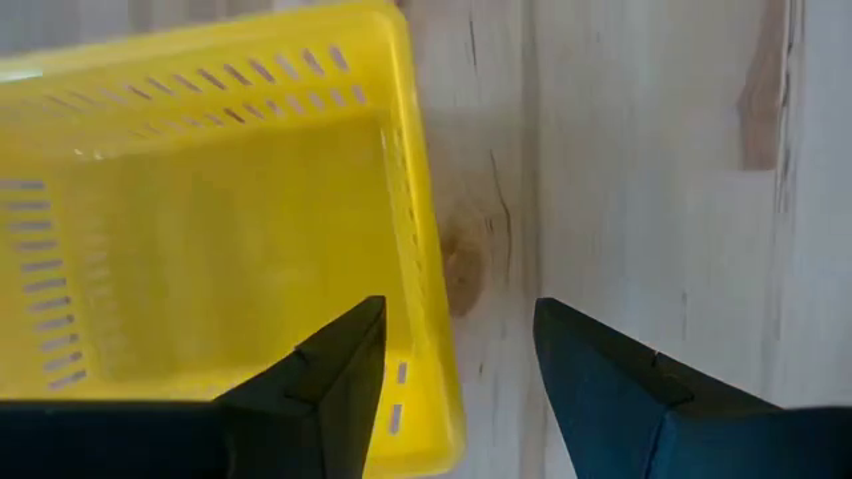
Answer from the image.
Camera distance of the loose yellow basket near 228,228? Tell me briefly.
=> It's about 0.161 meters away.
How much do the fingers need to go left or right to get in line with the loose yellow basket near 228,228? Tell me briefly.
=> Best guess: 0.086 meters to the left.
